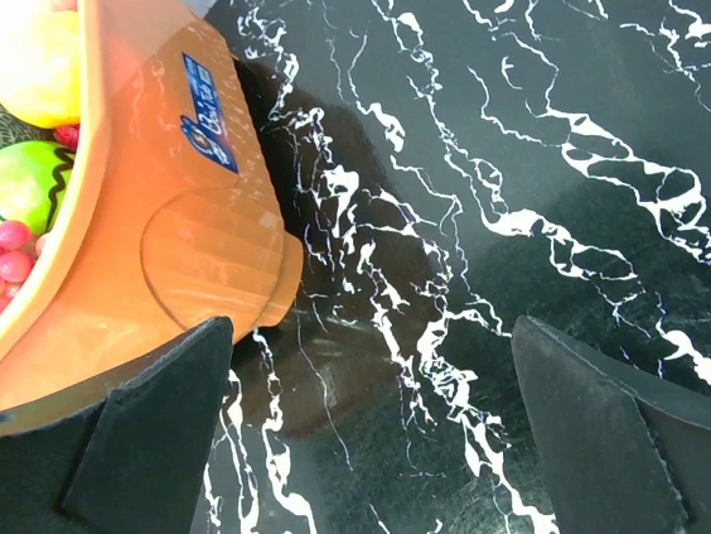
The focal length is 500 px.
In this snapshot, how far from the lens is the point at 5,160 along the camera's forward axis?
1.063ft

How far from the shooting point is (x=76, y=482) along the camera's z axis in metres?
0.075

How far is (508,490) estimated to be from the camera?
23.8 centimetres

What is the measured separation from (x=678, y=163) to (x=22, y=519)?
266 mm

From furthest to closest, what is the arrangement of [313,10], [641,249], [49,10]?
[313,10] → [49,10] → [641,249]

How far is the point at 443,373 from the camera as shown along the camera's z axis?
275mm

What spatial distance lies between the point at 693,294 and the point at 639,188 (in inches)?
2.25

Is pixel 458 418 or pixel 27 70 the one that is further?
pixel 27 70

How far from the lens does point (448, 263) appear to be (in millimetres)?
291

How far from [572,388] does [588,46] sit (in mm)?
238

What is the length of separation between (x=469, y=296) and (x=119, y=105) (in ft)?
0.700

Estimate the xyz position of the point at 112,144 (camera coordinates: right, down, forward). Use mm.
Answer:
(-117, -59, 242)

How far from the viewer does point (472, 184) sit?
29.4 centimetres

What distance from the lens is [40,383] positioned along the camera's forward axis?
289 millimetres

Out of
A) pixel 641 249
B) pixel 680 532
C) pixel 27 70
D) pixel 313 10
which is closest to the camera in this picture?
pixel 680 532

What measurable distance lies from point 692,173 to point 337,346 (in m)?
0.221

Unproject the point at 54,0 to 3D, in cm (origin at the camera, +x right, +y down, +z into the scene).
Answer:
(-20.9, -18.5, 34.8)

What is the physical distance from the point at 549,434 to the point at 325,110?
33.1 cm

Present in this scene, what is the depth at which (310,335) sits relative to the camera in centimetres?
34.5

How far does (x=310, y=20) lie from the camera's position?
0.443 metres

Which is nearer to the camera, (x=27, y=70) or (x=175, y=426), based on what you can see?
(x=175, y=426)

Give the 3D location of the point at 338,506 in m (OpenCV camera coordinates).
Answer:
(-0.010, 0.144, 0.296)

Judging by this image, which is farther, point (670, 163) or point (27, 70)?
point (27, 70)
